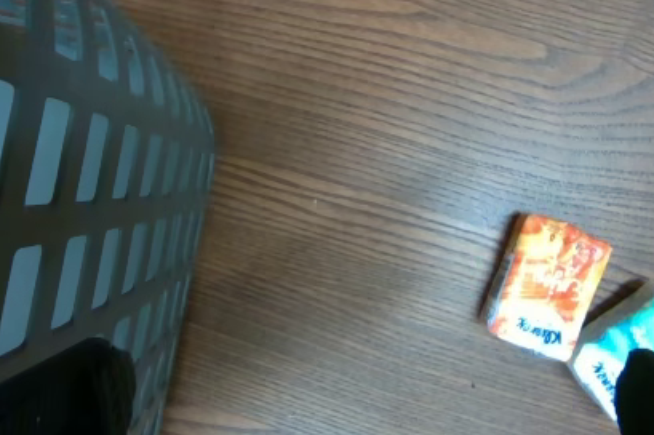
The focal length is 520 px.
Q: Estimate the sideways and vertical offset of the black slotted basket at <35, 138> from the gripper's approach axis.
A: It's 7.6 centimetres left and 3.0 centimetres up in the gripper's frame.
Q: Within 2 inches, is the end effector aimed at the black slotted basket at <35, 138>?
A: No
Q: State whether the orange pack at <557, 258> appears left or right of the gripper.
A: The orange pack at <557, 258>? right.
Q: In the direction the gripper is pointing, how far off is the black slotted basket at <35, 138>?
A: 4.0 centimetres in the pointing direction.
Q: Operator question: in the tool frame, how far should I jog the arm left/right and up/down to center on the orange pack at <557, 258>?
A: The in-plane displacement from the gripper axis to the orange pack at <557, 258> amounts to 11.0 centimetres right and 10.0 centimetres down.
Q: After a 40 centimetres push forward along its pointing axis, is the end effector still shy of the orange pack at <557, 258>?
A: No
